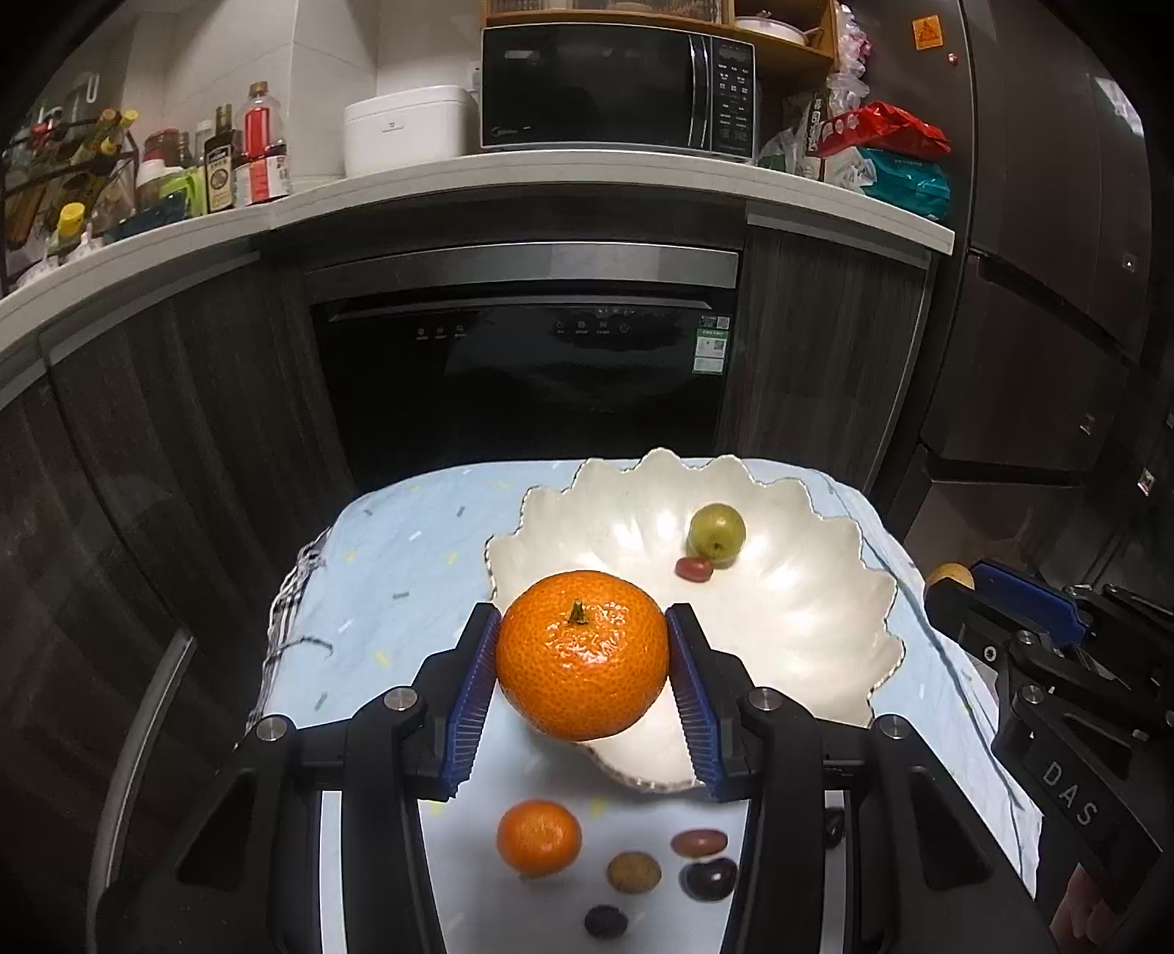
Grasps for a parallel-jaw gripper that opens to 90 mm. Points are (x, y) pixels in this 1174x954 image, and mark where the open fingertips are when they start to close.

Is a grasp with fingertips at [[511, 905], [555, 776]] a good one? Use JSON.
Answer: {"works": true}

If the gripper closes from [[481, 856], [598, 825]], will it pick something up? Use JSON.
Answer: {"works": true}

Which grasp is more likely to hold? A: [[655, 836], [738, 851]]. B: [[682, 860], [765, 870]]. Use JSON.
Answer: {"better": "A", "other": "slips"}

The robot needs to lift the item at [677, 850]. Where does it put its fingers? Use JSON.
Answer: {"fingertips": [[695, 875], [698, 815]]}

